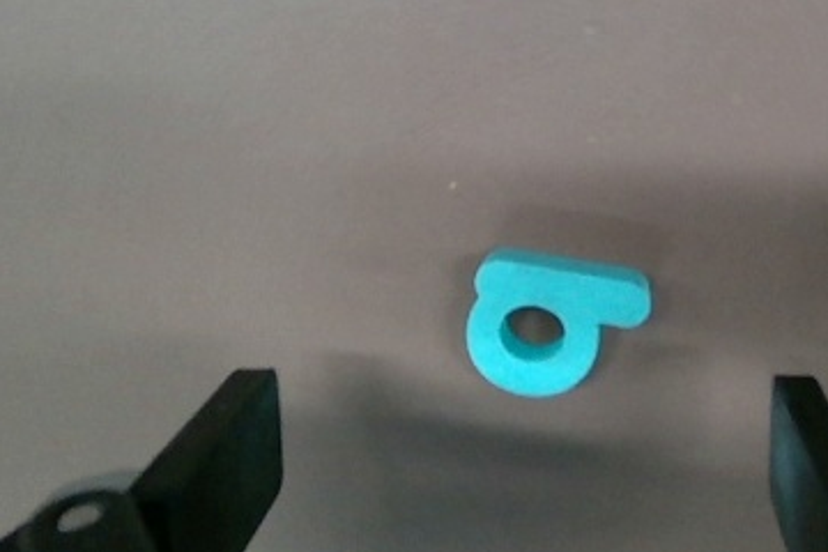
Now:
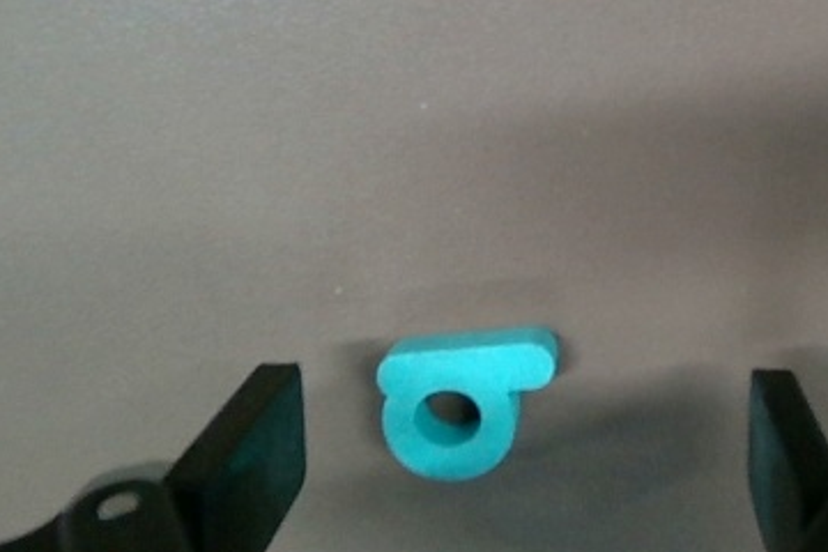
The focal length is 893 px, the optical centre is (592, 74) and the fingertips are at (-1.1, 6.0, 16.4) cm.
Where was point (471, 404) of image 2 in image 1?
[560, 325]
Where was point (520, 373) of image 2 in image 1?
[615, 309]
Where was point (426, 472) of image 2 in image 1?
[498, 380]
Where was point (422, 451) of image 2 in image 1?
[498, 359]
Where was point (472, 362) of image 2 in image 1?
[571, 286]
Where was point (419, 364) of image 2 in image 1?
[520, 275]
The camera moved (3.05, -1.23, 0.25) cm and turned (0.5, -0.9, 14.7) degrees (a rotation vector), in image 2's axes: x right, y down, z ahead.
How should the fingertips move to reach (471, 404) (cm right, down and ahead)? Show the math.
Match in image 1: (560, 325)
Lens distortion: small
Corrected for the turn = (560, 325) rotated by (-0.5, 0.9, -14.7) degrees = (640, 331)
Shift in x = 640 − 471 = 169 px
Pixels from centre = 640 − 592 = 48 px
Depth = (focal length × move right − pixels from centre × move ahead) ÷ shift = (893 × 3.05 − 48 × 0.25) ÷ 169 = (2723.65 − 12) ÷ 169 = 2711.65 ÷ 169 = 16.0 cm
Right of the camera = (x − centre x) × depth ÷ focal length = (471 − 592) × 16.0 ÷ 893 = -2.2 cm
Down from the camera = (y − centre y) × depth ÷ focal length = (404 − 74) × 16.0 ÷ 893 = 5.9 cm
From the fingertips = (right, down, depth) − fingertips = (-2.2, 5.9, 16.0) − (-1.1, 6.0, 16.4) = (-1.1, -0.1, -0.4) cm
Would the fingertips close on that exact spot? yes
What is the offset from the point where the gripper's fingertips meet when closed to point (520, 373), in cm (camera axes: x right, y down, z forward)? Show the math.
Match in image 1: (615, 309)
Lens distortion: small
Corrected for the turn = (615, 309) rotated by (-0.5, 0.9, -14.7) degrees = (689, 302)
Shift in x = 689 − 520 = 169 px
Pixels from centre = 689 − 592 = 97 px
Depth = (focal length × move right − pixels from centre × move ahead) ÷ shift = (893 × 3.05 − 97 × 0.25) ÷ 169 = (2723.65 − 24.25) ÷ 169 = 2699.4 ÷ 169 = 16.0 cm
Right of the camera = (x − centre x) × depth ÷ focal length = (520 − 592) × 16.0 ÷ 893 = -1.3 cm
Down from the camera = (y − centre y) × depth ÷ focal length = (373 − 74) × 16.0 ÷ 893 = 5.4 cm
From the fingertips = (right, down, depth) − fingertips = (-1.3, 5.4, 16.0) − (-1.1, 6.0, 16.4) = (-0.2, -0.6, -0.4) cm
Would the fingertips close on that exact spot? yes
